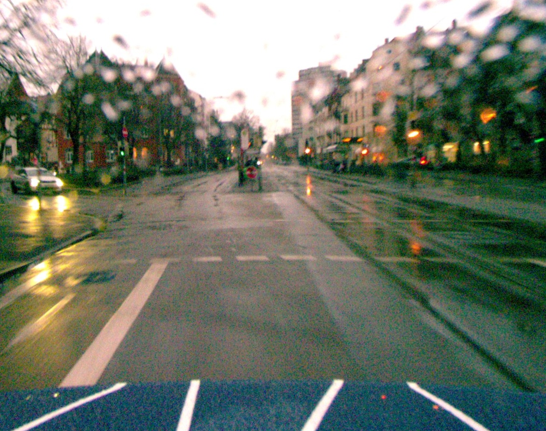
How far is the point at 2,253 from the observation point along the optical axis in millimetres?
7781

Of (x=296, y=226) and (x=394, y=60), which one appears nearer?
(x=296, y=226)

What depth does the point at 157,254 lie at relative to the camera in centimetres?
795

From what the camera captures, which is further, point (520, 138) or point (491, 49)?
point (520, 138)

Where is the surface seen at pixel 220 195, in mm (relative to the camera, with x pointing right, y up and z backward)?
(-2628, 963, -19750)

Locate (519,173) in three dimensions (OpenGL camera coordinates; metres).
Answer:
(15.35, 2.88, -30.54)

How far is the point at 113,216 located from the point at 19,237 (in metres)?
4.73

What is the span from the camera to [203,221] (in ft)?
37.5

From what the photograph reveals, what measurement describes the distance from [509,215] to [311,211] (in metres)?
4.98

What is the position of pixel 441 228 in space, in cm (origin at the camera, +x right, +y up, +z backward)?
(354, -22, -1022)

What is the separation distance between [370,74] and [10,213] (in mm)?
68092

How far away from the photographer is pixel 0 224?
1093 cm

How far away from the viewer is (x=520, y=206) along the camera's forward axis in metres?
13.8

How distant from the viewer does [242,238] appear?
8.83 m

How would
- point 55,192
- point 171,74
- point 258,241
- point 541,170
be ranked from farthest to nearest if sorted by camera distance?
point 171,74 → point 541,170 → point 55,192 → point 258,241

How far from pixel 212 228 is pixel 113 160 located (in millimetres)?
60214

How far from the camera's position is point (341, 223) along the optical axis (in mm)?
10958

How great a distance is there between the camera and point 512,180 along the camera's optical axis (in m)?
26.9

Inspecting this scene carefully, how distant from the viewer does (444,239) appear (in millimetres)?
8955

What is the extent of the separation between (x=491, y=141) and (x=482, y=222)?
5911 centimetres

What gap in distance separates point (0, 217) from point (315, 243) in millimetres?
10831

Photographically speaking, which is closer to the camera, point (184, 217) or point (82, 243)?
point (82, 243)

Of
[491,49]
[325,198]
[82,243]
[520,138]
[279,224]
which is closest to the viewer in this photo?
[82,243]
